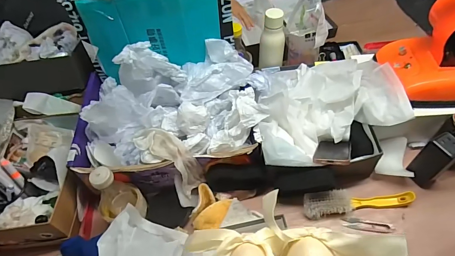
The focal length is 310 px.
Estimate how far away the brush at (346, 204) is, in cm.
67.6
